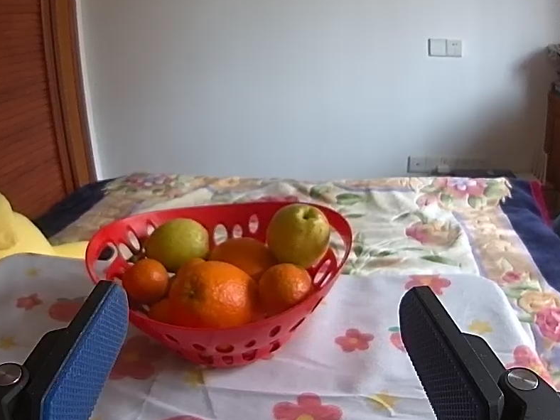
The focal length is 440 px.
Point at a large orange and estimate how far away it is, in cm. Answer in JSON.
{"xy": [210, 295], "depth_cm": 31.6}
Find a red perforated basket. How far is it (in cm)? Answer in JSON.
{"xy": [115, 244], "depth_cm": 42.5}
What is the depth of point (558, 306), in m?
0.740
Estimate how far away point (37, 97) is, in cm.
122.7
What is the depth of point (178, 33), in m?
2.175
